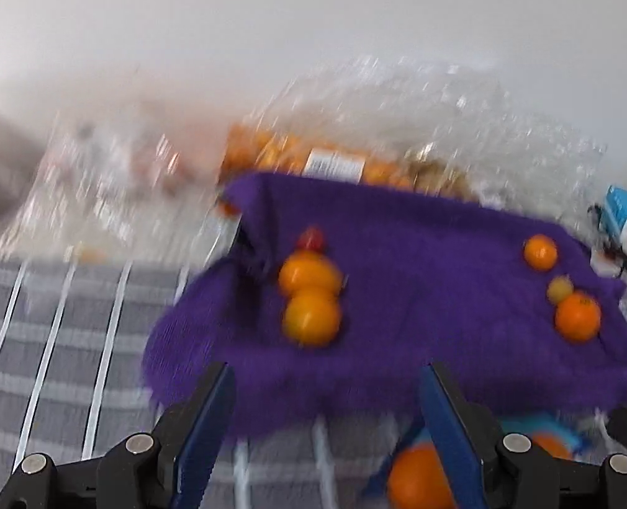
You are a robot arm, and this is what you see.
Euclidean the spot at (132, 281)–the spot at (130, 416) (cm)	10
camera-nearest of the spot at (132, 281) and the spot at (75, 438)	spot at (75, 438)
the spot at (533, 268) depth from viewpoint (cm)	33
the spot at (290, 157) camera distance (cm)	38
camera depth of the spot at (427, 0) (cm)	37
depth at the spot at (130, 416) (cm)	18
